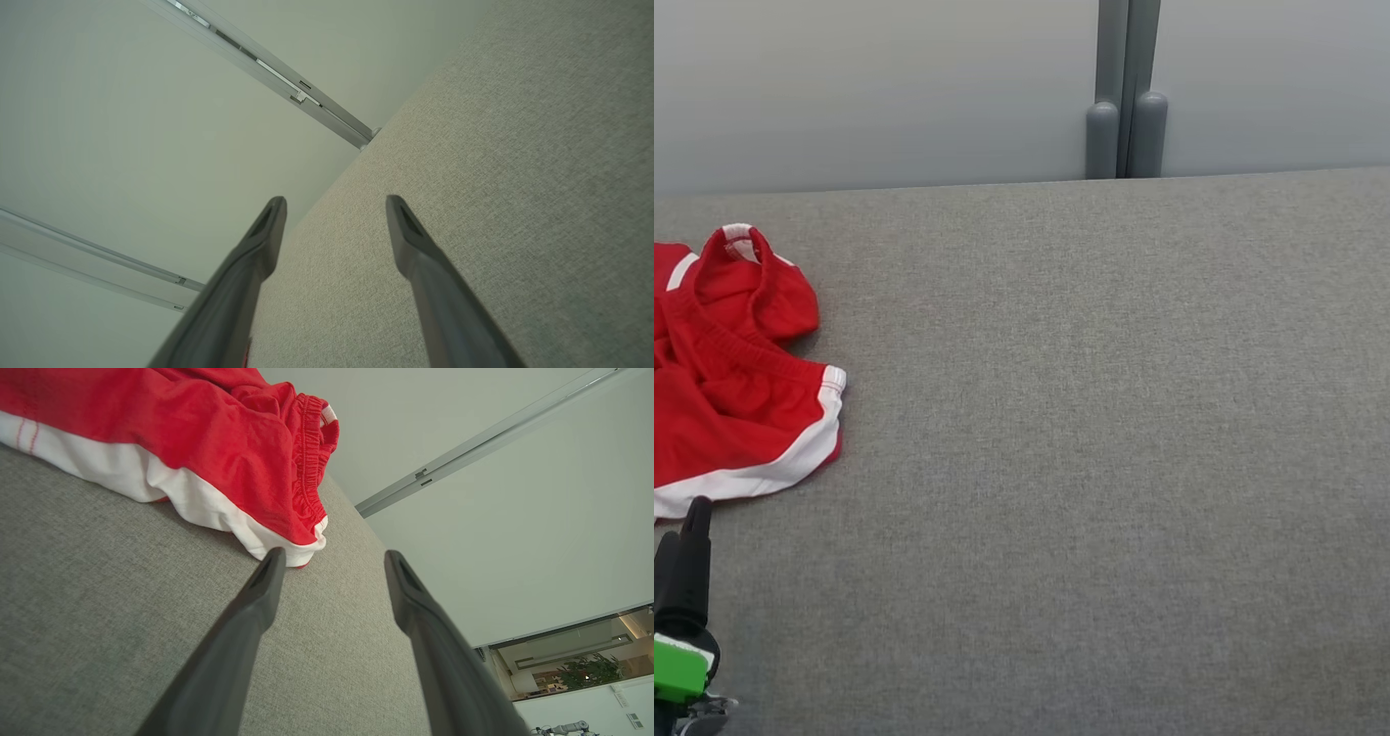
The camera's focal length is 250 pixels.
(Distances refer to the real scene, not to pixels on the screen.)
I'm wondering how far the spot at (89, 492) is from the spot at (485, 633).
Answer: 1443mm
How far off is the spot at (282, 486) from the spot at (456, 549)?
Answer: 874mm
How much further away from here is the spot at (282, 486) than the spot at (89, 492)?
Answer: 49mm
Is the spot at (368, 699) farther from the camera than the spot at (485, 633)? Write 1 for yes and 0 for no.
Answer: 0
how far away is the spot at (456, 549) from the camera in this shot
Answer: 896mm
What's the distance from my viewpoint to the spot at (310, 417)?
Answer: 221mm
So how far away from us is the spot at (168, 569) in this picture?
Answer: 151mm
